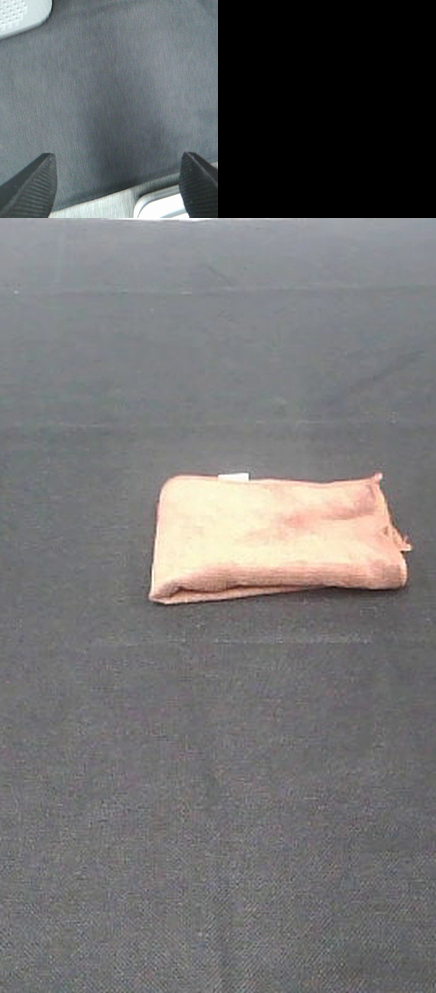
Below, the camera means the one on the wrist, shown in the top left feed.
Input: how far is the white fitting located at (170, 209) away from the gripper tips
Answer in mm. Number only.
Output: 240
